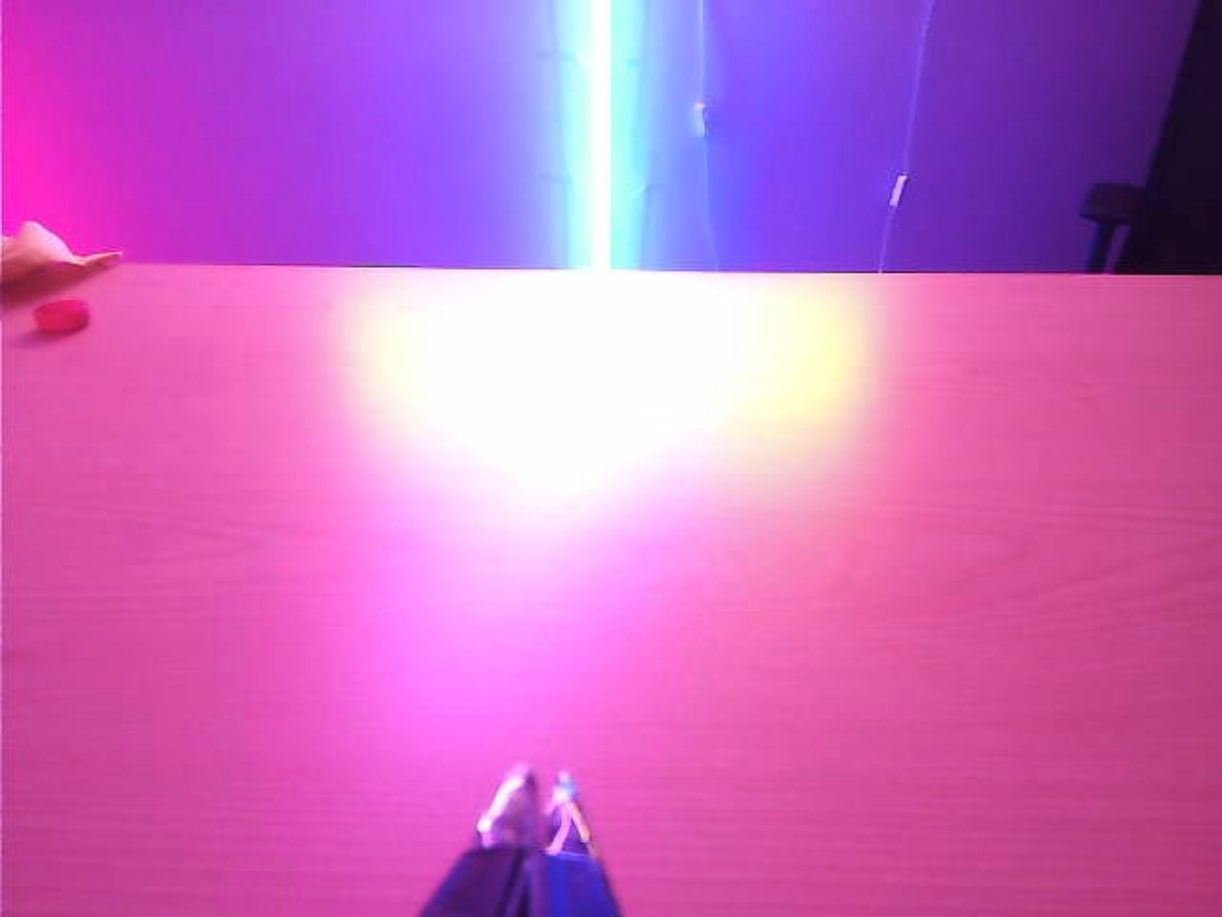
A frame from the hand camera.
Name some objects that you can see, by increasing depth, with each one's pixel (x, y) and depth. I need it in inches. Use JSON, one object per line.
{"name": "red bottle cap", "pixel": [62, 316], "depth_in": 23.0}
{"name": "crumpled orange paper", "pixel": [33, 247], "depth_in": 25.7}
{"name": "black chair", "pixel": [1112, 207], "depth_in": 57.0}
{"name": "glowing tube light", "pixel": [600, 56], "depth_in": 66.8}

